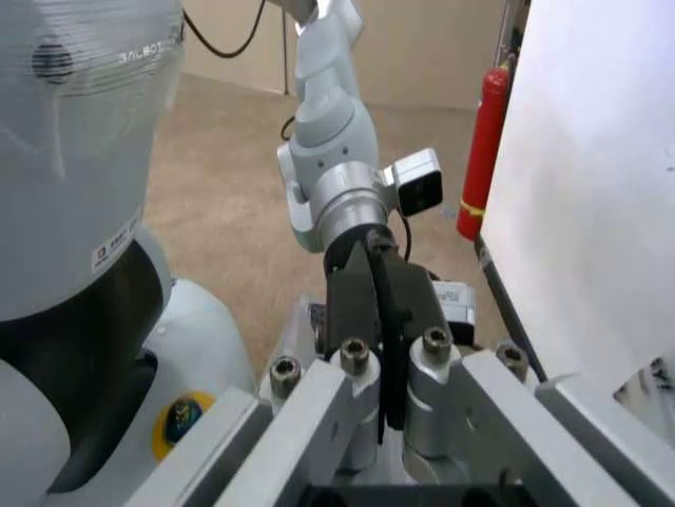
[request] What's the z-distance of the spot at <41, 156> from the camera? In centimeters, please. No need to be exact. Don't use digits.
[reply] Twenty-two centimetres.
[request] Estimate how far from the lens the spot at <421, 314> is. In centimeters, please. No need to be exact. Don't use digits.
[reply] Ten centimetres.
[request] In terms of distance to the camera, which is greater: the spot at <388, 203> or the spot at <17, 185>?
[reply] The spot at <388, 203>.
